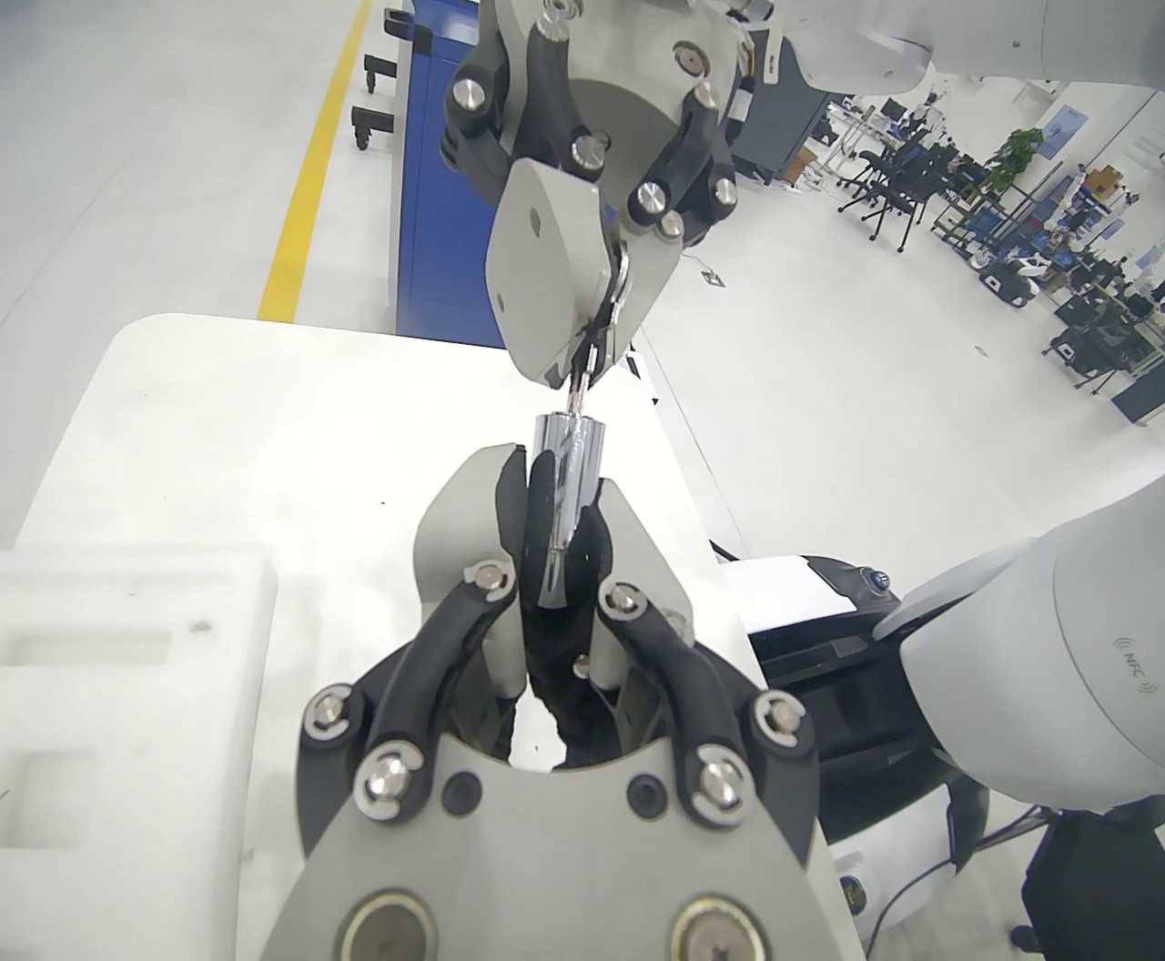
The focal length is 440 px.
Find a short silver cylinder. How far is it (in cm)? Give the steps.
Position in the image: (572, 439)
Opposite edges: (551, 607), (571, 415)
Apparent span = √((571 - 551)² + (607 - 415)²) = 193 px
Real span ≈ 4.8 cm
Distance = focal length × real span / apparent span = 440 × 4.8 / 193 = 10.9 cm
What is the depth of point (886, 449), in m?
1.978
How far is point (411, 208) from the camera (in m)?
0.871
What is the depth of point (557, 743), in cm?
32.2
